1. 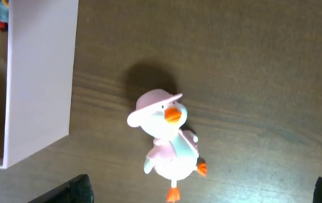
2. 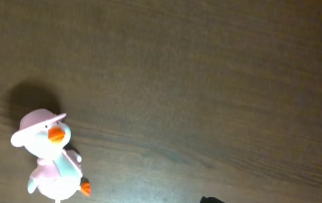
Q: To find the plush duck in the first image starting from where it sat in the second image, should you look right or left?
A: right
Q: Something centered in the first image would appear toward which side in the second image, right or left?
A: left
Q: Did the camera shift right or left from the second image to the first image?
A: left
